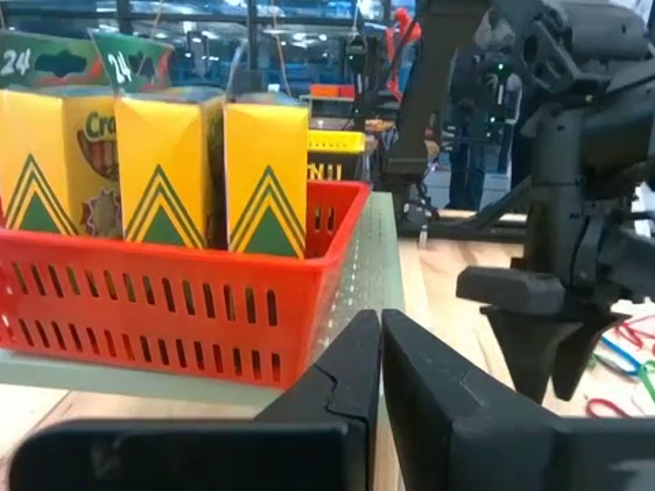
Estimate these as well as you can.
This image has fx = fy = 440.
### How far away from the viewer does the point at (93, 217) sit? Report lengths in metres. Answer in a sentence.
The z-distance from the camera to the point at (93, 217) is 0.174 metres.

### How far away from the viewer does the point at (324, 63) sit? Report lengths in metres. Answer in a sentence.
The z-distance from the camera to the point at (324, 63) is 4.305 metres.

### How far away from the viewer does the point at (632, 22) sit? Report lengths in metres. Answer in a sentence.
The z-distance from the camera to the point at (632, 22) is 0.294 metres.

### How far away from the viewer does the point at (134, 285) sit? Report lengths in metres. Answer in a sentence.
The z-distance from the camera to the point at (134, 285) is 0.150 metres.

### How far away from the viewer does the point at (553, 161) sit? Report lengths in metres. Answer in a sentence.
The z-distance from the camera to the point at (553, 161) is 0.292 metres.

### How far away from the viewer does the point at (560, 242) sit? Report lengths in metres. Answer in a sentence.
The z-distance from the camera to the point at (560, 242) is 0.290 metres.

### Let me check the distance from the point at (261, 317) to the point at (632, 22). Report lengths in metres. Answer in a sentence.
The point at (632, 22) lies at a distance from the point at (261, 317) of about 0.326 metres.

